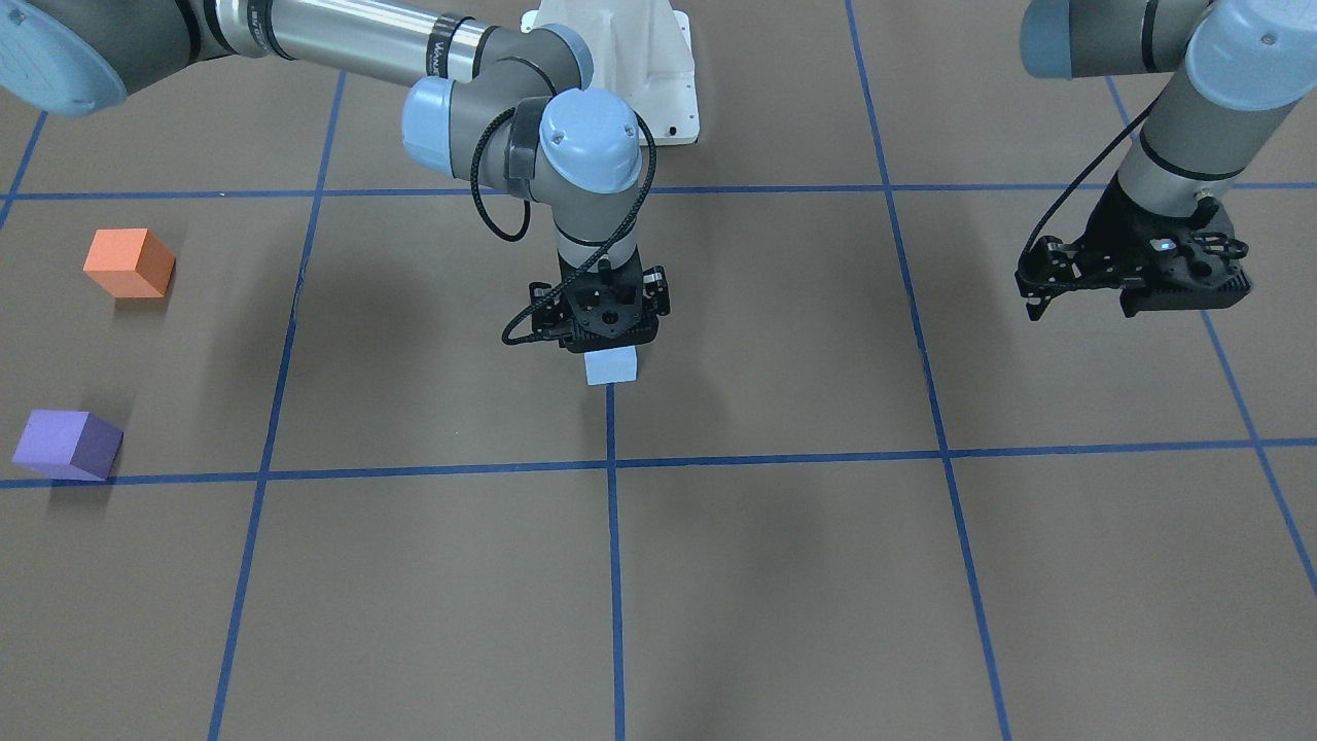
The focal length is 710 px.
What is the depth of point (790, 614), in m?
0.776
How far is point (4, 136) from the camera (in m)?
0.973
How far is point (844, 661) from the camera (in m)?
0.755
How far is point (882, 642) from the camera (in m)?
0.764
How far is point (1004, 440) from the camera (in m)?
0.874
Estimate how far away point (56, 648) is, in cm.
72.8
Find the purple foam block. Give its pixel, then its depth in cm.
(73, 444), 75.5 cm
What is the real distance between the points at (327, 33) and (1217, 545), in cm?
110.6
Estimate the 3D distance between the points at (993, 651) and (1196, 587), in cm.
26.1
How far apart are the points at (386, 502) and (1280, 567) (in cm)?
102.8
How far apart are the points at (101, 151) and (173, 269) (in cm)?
23.6
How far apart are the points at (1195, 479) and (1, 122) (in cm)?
163.2
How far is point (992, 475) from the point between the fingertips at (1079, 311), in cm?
23.2
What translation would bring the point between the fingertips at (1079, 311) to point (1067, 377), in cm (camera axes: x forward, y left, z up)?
20.4, -10.4, -6.6
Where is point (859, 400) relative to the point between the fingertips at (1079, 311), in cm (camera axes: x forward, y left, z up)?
17.6, 17.1, -9.6
